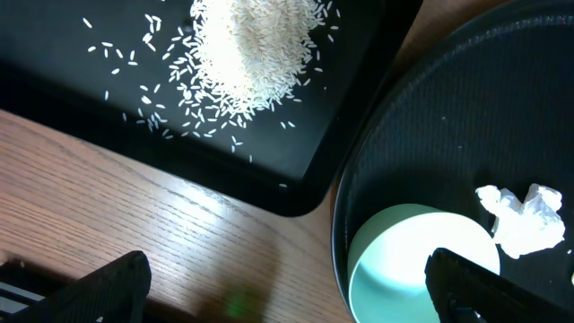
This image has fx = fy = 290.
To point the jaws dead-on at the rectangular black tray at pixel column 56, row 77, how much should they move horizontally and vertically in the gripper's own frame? Left by 16.9 cm, up by 3.5 cm
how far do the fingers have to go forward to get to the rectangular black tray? ~14.5 cm
